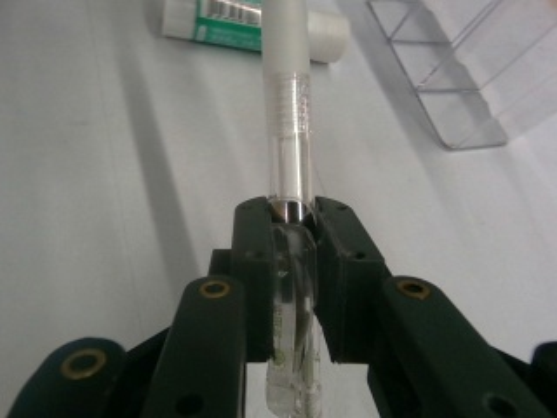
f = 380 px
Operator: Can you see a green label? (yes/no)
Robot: yes
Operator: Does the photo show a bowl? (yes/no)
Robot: no
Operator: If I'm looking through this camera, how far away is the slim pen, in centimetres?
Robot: 9.9 cm
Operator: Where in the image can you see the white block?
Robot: no white block in this image
